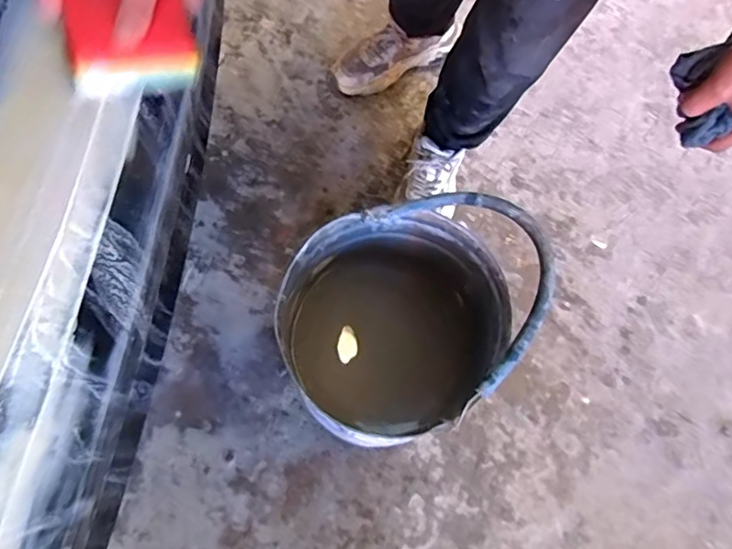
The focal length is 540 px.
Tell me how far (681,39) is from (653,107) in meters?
0.24

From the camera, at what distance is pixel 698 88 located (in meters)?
0.49

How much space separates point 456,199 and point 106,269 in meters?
0.38

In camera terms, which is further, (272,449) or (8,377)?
(272,449)

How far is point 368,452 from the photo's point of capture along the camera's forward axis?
89.0cm

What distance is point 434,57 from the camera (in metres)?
1.13

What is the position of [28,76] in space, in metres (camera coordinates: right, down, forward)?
(-0.202, -0.118, 0.325)

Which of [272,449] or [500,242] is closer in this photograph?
[272,449]

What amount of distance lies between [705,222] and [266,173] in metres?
0.88

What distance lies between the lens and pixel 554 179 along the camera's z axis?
110.0cm

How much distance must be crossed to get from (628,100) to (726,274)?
0.43m

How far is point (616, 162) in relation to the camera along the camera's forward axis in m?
1.13

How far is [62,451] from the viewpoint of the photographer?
30.4cm

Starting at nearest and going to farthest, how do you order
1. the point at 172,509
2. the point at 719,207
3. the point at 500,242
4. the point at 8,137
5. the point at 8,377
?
the point at 8,377, the point at 8,137, the point at 172,509, the point at 500,242, the point at 719,207

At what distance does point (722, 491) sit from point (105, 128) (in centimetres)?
109.5

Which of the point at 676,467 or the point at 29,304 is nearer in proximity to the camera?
the point at 29,304

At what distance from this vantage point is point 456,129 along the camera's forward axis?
89.2 centimetres

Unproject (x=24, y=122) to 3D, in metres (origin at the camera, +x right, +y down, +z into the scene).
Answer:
(-0.201, -0.089, 0.320)

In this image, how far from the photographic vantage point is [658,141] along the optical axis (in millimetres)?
1154

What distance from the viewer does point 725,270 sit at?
41.61 inches

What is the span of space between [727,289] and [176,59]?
1.08 metres

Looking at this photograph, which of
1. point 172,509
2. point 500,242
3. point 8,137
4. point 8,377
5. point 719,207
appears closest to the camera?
point 8,377

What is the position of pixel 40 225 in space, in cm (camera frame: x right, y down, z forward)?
(-18.0, -2.7, 30.1)
